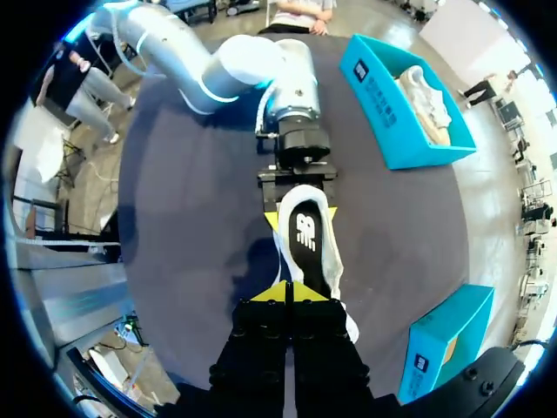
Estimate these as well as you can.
(1) Is the black insole located at (306,235) further back in the scene than pixel (332,129)? Answer yes or no.
Solution: No
(2) which is deeper pixel (201,156) or pixel (312,86)
Solution: Pixel (201,156)
(3) does pixel (281,143) sit closer to the lens than pixel (265,112) does
Answer yes or no.
Solution: Yes
